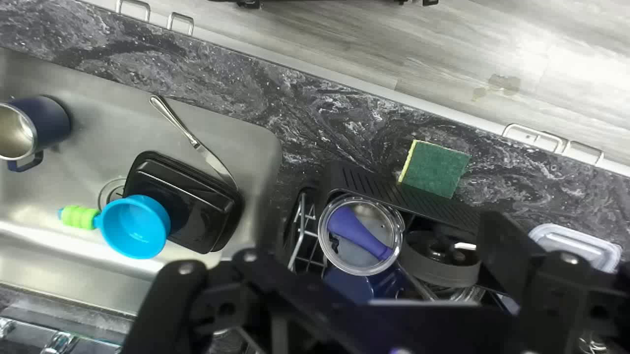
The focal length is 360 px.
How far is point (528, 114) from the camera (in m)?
1.39
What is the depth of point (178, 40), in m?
0.47
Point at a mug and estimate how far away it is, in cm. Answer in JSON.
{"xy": [49, 120], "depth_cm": 59.9}
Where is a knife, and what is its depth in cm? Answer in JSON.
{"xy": [184, 131], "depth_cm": 64.2}
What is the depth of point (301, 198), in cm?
45.6
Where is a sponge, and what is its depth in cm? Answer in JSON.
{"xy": [435, 169], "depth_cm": 52.0}
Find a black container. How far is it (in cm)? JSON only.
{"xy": [189, 203], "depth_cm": 65.0}
